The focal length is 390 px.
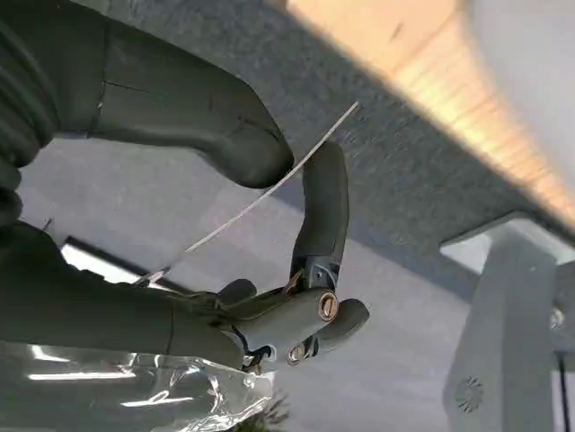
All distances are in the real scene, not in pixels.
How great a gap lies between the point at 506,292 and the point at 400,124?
552 millimetres

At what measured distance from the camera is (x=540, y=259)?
1.17 metres

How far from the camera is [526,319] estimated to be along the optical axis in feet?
3.46

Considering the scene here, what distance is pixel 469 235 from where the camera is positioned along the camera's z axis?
124.4 cm

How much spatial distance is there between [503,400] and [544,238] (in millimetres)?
500

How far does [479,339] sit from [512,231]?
13.40 inches

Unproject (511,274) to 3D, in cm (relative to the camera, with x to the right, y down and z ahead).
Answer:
(63.7, 16.5, 109.9)

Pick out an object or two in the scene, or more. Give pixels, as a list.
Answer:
- card (270, 191)

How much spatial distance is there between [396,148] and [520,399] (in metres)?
0.70

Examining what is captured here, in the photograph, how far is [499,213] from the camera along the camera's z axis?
3.789 feet

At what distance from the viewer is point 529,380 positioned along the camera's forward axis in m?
0.98

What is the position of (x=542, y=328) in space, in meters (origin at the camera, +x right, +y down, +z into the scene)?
(0.705, 0.310, 1.068)

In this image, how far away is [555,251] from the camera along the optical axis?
3.876ft

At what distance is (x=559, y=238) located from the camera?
1134 mm

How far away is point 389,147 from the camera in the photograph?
3.401 feet
